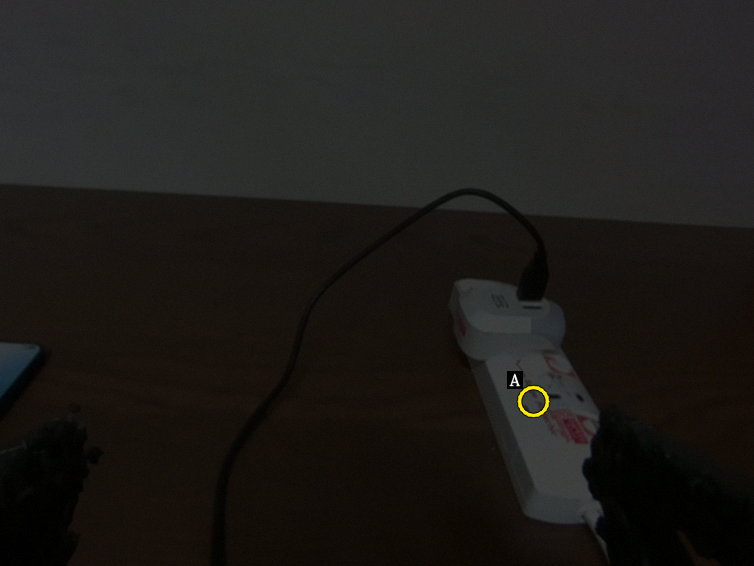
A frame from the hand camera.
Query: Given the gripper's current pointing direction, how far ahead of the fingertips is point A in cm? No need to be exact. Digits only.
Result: 18
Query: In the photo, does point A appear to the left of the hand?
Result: no
